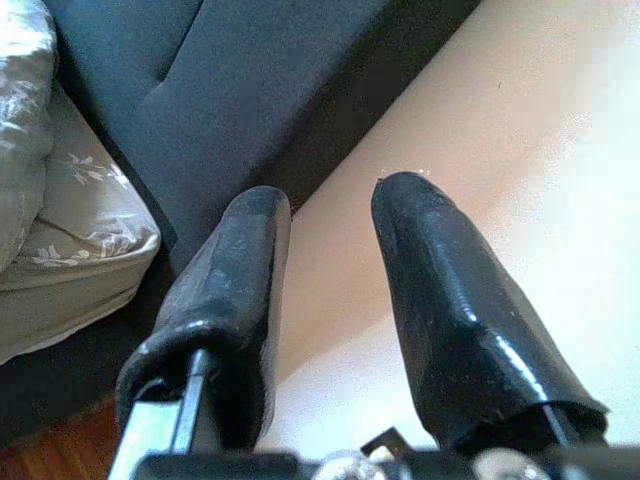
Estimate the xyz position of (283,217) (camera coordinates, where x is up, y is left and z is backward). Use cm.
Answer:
(0.3, 0.7, -8.1)

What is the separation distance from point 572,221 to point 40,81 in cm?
71.2

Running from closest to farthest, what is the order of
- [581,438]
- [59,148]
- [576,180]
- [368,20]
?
[581,438]
[368,20]
[576,180]
[59,148]

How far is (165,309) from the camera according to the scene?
0.061m

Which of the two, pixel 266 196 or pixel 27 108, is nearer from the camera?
pixel 266 196

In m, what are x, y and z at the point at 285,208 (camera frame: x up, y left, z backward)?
(0.005, 0.007, -0.085)

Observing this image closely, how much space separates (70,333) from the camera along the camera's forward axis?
62.5 centimetres

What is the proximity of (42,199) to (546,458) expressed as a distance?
0.611m

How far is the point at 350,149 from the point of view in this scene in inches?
22.49

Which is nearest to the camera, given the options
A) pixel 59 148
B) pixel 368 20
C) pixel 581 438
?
pixel 581 438

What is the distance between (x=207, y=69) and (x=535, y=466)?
0.561m

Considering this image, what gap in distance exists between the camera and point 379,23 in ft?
1.263

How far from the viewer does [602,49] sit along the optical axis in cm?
44.5

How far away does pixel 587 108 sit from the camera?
1.492ft

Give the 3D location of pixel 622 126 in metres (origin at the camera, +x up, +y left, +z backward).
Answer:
(0.114, -0.337, -0.439)

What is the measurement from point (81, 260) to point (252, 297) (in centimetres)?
57.3

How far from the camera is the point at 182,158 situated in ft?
1.919

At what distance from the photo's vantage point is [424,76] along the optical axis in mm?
536

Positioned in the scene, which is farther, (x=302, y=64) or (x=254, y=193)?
(x=302, y=64)

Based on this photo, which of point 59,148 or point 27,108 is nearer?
point 27,108

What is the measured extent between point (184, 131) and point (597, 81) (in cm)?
51.9

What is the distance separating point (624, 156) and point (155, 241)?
632mm

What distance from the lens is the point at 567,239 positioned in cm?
47.4
